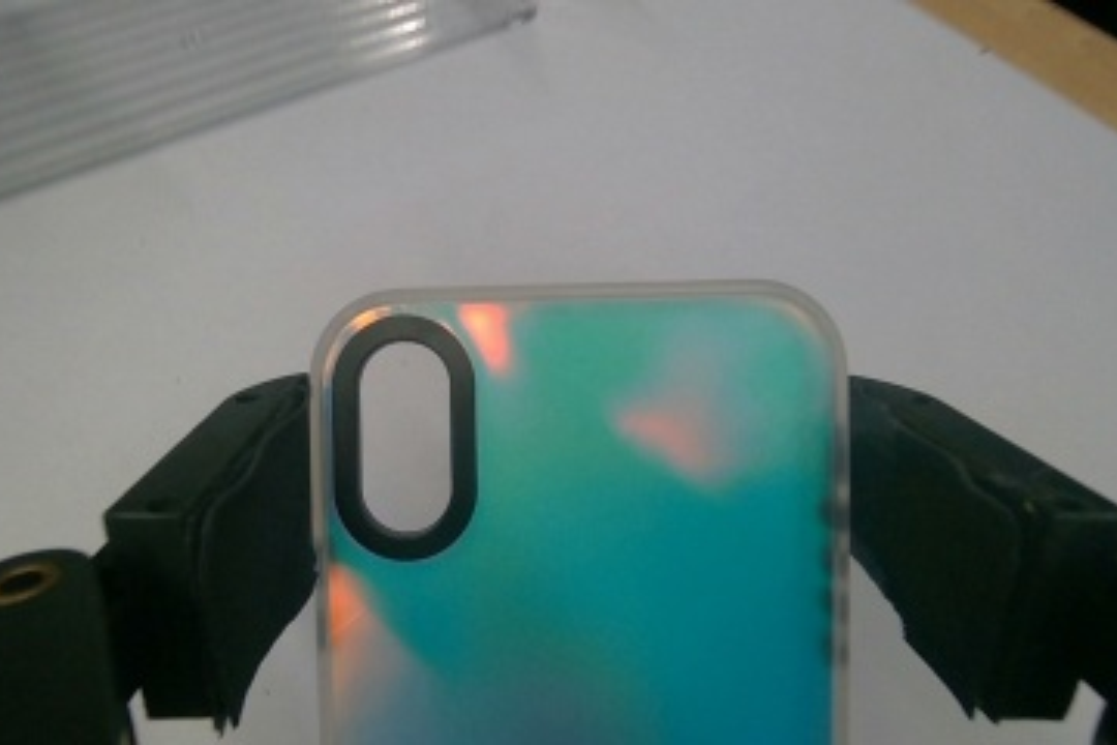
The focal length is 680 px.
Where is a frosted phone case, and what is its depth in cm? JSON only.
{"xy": [606, 606], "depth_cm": 8.1}
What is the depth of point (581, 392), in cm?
8.0
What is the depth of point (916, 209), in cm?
22.6
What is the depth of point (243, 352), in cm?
18.6
